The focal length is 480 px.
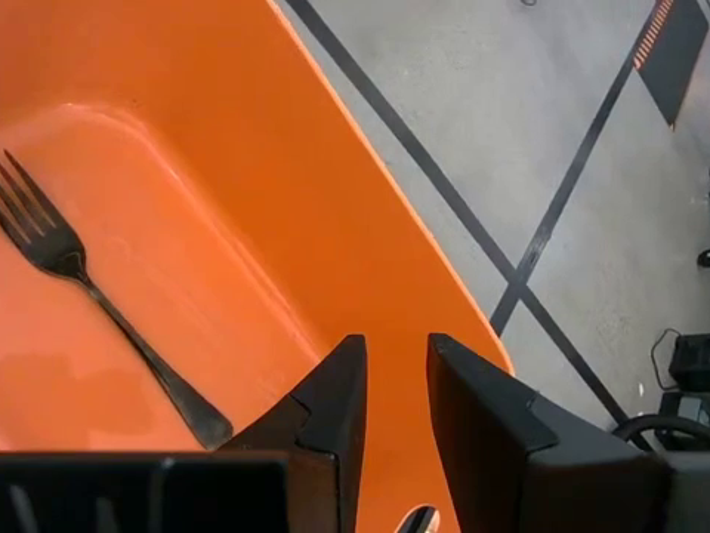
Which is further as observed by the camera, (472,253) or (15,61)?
(472,253)

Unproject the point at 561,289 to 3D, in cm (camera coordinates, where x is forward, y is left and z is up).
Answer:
(197.0, -85.1, -9.5)

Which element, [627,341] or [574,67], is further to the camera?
[574,67]

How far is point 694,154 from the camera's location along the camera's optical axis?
303.6 cm

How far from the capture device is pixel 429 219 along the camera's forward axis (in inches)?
63.63

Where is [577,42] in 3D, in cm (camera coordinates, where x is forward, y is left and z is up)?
(243.8, -114.0, 114.6)

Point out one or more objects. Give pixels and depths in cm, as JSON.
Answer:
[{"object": "orange bin", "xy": [329, 176], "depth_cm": 21.4}, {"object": "black fork", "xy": [93, 296], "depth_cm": 23.6}]

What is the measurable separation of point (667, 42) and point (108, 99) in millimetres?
3868

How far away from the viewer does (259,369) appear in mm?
276

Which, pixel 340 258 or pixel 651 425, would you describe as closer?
pixel 340 258

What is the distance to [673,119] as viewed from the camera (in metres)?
2.957

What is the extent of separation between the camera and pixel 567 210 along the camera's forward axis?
2100 mm

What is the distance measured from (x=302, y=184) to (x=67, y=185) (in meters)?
0.120

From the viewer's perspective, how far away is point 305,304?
279 millimetres

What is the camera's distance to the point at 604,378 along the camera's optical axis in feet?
6.685

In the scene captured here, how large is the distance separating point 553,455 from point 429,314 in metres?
0.168

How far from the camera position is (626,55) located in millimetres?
2741

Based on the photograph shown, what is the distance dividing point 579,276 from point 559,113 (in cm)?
76.6
